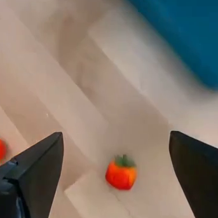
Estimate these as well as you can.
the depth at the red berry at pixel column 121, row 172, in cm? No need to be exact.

Roughly 20 centimeters

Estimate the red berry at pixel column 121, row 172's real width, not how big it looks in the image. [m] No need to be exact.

Roughly 0.03 meters

